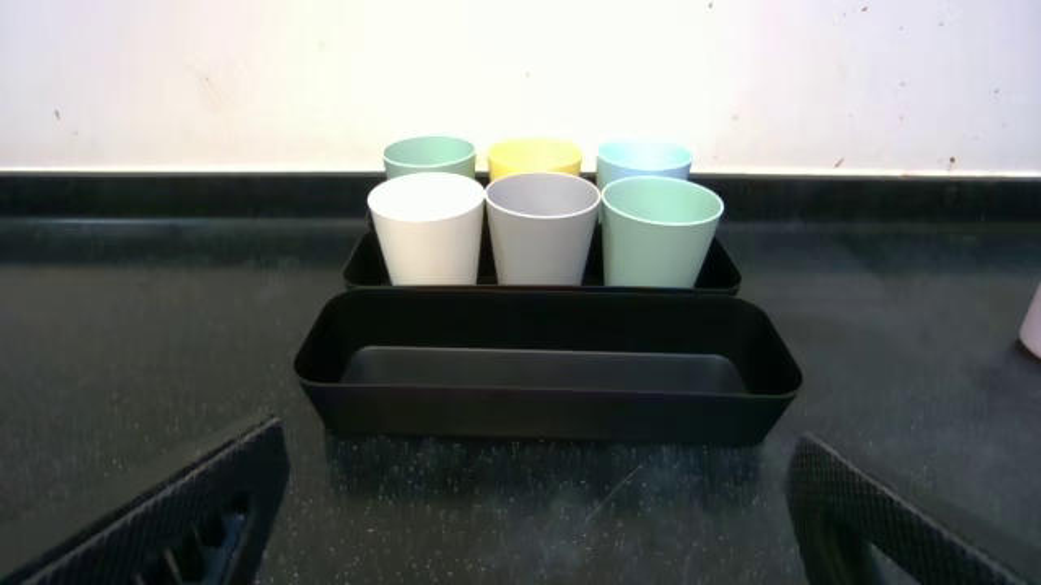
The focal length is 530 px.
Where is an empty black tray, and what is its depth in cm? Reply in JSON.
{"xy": [537, 413], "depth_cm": 27.6}
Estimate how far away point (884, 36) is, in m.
0.42
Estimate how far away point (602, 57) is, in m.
0.43
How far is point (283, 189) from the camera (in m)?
0.51
